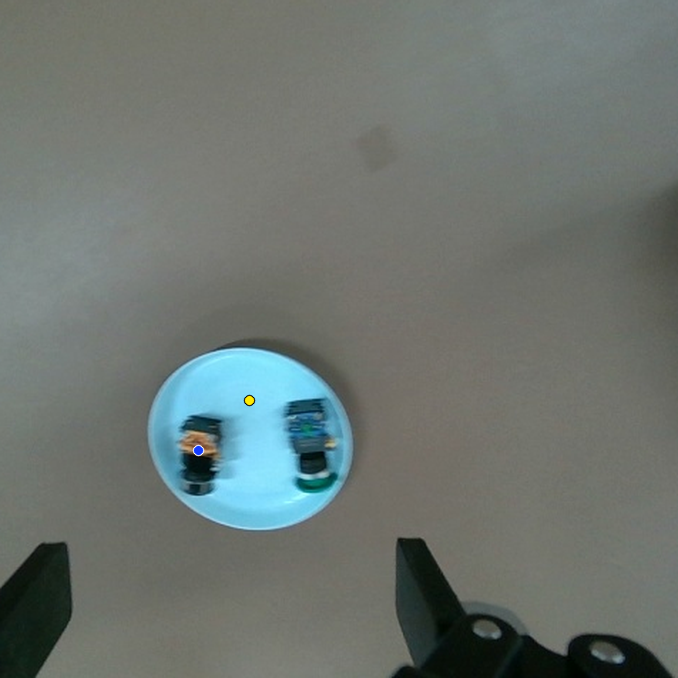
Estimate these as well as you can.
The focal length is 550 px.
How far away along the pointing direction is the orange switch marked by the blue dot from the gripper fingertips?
0.329 m
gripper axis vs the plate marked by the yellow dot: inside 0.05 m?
yes
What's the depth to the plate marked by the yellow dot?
0.507 m
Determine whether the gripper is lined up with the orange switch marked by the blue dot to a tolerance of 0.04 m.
no
